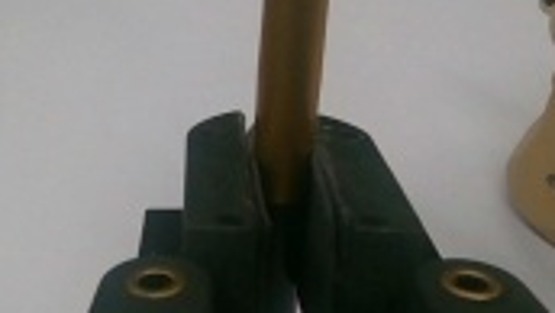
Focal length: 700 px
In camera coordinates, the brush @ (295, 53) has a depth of 0.089 metres.
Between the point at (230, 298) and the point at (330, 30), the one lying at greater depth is the point at (330, 30).
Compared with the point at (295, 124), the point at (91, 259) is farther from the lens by 0.187 metres.
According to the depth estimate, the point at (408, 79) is 0.351 metres from the camera.
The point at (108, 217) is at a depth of 0.296 metres.
